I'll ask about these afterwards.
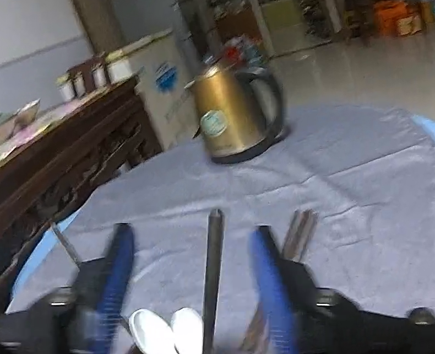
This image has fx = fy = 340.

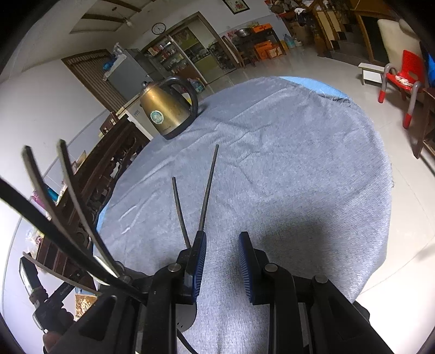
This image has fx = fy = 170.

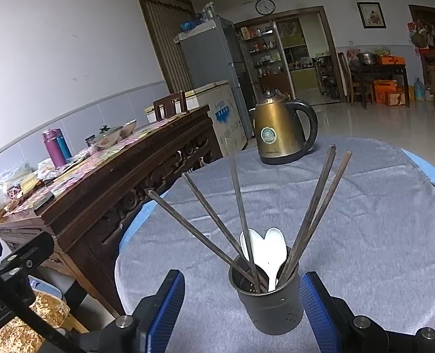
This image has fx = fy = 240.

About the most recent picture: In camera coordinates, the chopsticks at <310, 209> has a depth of 0.23 meters.
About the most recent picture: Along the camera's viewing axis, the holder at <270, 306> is 0.23 meters out.
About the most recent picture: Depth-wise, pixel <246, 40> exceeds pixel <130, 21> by 2.15 meters.
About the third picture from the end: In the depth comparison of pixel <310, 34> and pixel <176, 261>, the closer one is pixel <176, 261>.
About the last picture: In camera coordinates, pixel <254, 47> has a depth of 4.39 meters.
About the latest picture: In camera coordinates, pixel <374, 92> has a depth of 3.42 meters.
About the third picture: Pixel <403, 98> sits 3.04 meters from the camera.
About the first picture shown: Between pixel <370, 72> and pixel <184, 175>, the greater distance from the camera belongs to pixel <370, 72>.
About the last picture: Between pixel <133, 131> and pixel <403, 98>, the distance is 4.14 meters.
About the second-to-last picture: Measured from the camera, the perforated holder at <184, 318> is 0.15 meters away.
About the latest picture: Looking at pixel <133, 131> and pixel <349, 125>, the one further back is pixel <349, 125>.
